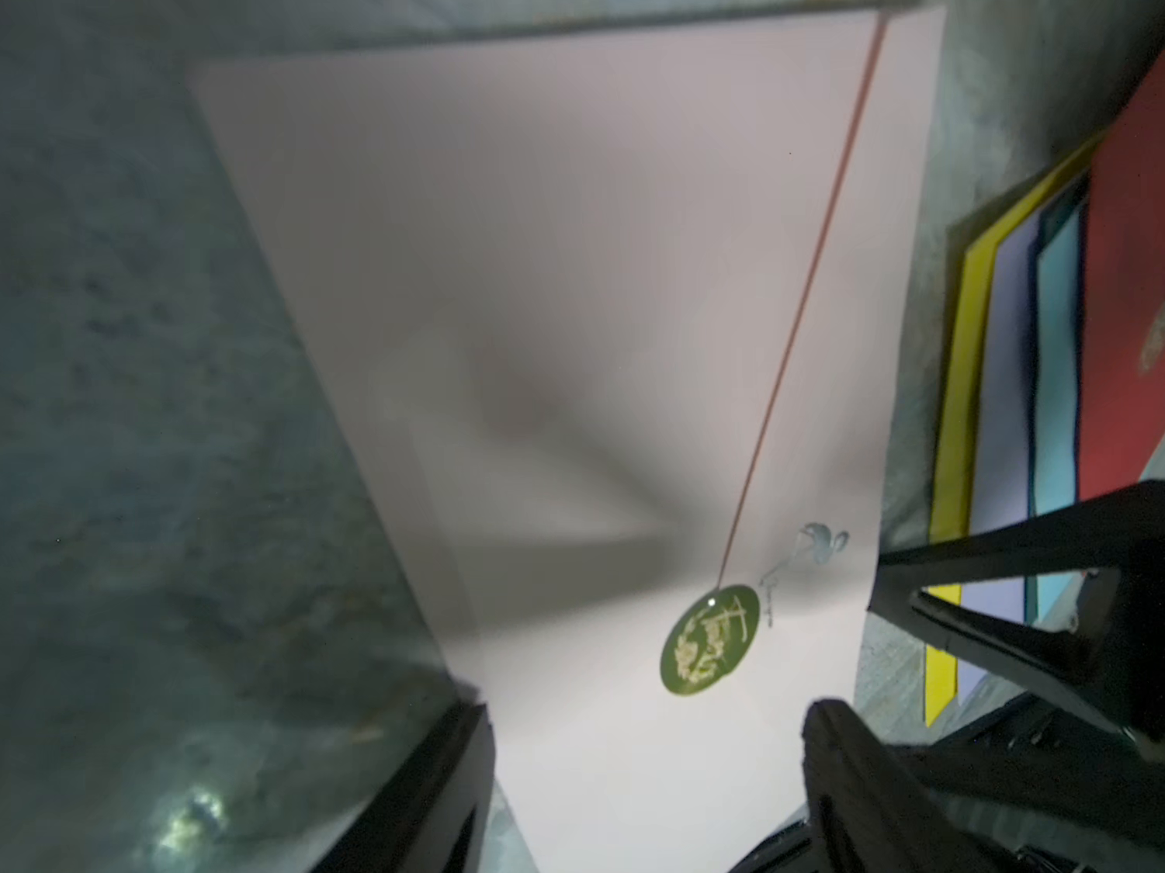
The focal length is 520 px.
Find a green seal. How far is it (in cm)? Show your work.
Position in the image: (715, 631)
Edge pixels: (671, 691), (749, 587)
Apparent size = sqrt((749 - 671)^2 + (691 - 587)^2) = 130 px
Actual size: about 3.0 cm
Distance = focal length * actual size / apparent size = 520 * 3.0 / 130 = 12.0 cm
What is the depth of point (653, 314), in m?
0.09
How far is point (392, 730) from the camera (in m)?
0.09
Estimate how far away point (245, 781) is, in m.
0.08
